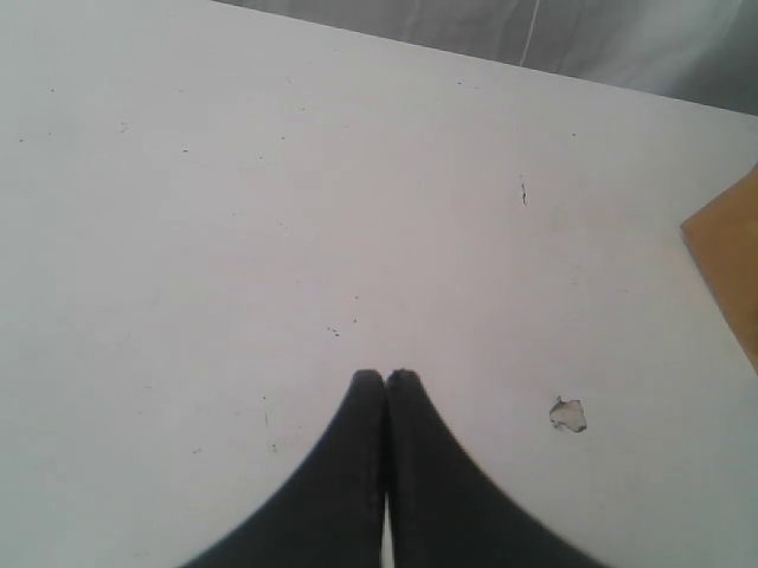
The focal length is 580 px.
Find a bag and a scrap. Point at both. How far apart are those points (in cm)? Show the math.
Bag: pixel (730, 255), depth ≈ 40.0 cm
Scrap: pixel (567, 415), depth ≈ 32.7 cm
Gap in the image plane ≈ 16.1 cm
Depth gap = 40.0 − 32.7 = 7.3 cm
Total distance = √(gap in the image plane² + depth gap²) = √(16.1² + 7.3²) = 17.7 cm
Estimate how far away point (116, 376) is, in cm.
30.5
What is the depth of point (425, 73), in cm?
63.2
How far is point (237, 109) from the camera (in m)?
0.52
